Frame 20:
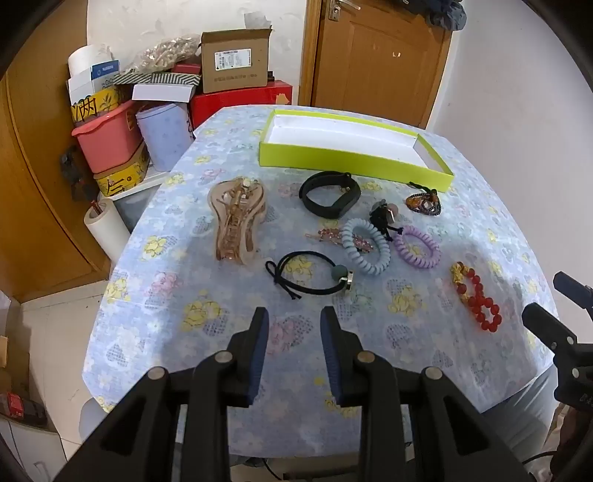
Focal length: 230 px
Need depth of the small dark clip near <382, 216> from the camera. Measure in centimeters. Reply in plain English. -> Seen from the camera, the small dark clip near <382, 216> lies at a depth of 21 cm.
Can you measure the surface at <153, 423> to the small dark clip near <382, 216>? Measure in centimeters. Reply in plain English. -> The surface at <153, 423> and the small dark clip near <382, 216> sit about 23 cm from each other.
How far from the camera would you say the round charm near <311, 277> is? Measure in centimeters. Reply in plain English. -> The round charm near <311, 277> lies at roughly 18 cm from the camera.
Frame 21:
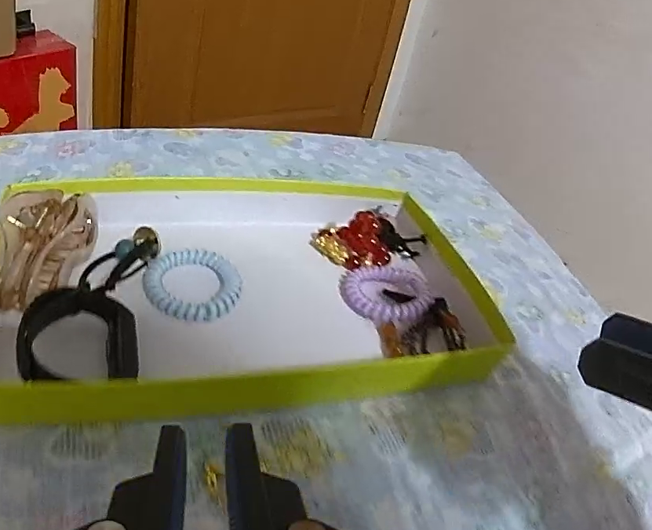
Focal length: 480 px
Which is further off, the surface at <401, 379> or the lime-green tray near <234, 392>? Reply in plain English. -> Of the surface at <401, 379> and the lime-green tray near <234, 392>, the one sitting further away is the surface at <401, 379>.
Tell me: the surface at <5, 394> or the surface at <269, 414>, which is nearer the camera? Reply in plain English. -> For the surface at <5, 394> versus the surface at <269, 414>, closer to the camera is the surface at <5, 394>.
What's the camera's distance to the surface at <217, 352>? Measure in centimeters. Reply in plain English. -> The surface at <217, 352> is at a depth of 23 cm.
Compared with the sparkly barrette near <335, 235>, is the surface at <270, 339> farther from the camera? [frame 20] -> No.
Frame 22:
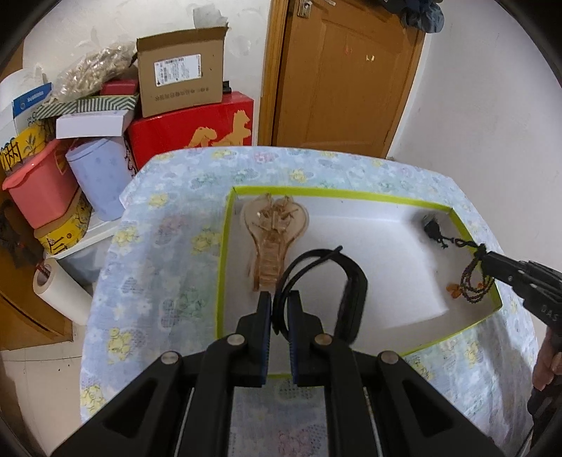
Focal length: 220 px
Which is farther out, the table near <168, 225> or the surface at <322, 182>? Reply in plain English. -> Of the table near <168, 225> and the surface at <322, 182>, the more remote from the camera is the surface at <322, 182>.
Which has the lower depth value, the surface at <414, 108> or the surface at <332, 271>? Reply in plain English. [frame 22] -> The surface at <414, 108> and the surface at <332, 271> differ in depth, and the closer of them is the surface at <332, 271>.
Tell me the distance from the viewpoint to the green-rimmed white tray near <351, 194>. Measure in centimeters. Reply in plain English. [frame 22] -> From the lens, the green-rimmed white tray near <351, 194> is about 20 cm away.
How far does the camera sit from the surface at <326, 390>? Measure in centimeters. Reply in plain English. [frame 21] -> The distance between the lens and the surface at <326, 390> is 22 cm.
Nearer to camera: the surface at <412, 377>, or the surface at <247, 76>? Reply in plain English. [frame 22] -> Of the surface at <412, 377> and the surface at <247, 76>, nearest the camera position is the surface at <412, 377>.
